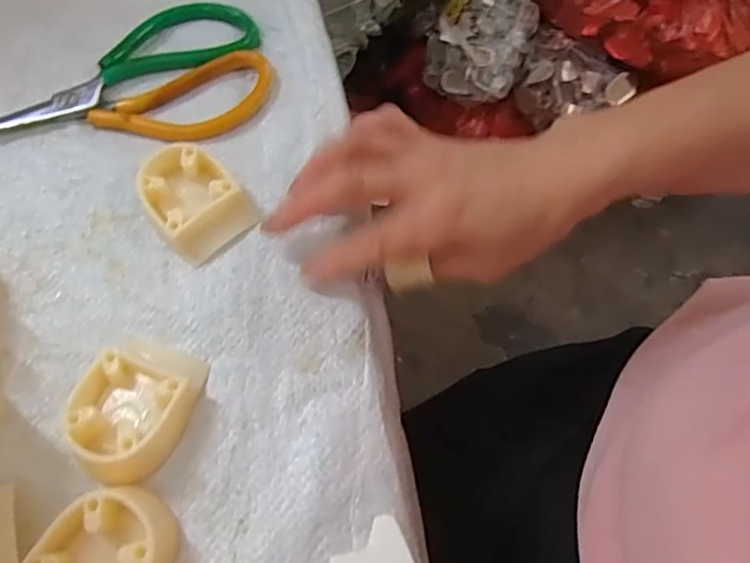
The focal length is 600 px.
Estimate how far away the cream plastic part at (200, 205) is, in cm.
32.1
